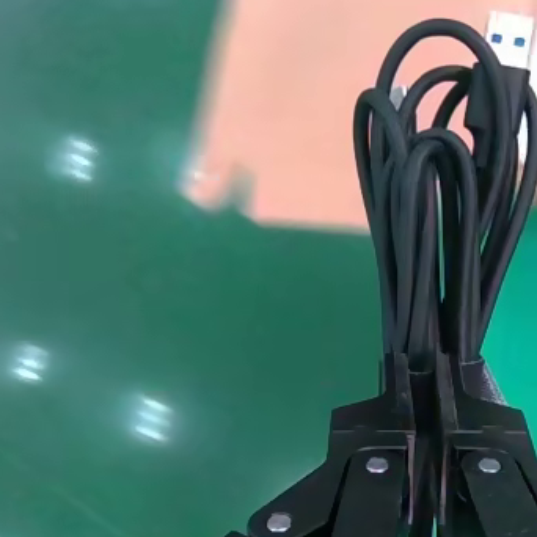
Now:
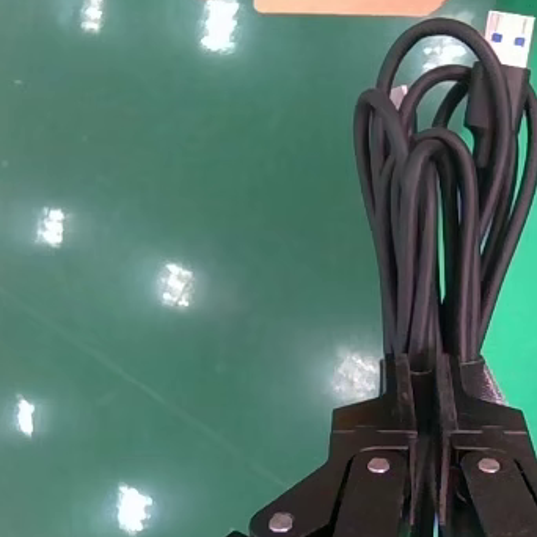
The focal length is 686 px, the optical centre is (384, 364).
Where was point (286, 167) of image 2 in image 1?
[264, 321]
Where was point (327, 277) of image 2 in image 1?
[303, 424]
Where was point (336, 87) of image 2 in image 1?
[312, 251]
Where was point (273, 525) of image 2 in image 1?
on the gripper
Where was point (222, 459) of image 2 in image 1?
out of view
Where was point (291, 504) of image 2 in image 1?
on the gripper
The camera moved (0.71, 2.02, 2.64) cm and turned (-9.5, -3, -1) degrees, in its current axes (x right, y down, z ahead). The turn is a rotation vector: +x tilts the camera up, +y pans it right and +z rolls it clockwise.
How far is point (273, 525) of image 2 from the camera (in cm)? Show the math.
In image 1: it moves with the camera, so can't triangulate
Estimated depth ≈ 10.8 cm
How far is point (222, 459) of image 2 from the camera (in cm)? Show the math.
In image 1: out of view, so can't triangulate
Estimated depth ≈ 54.1 cm
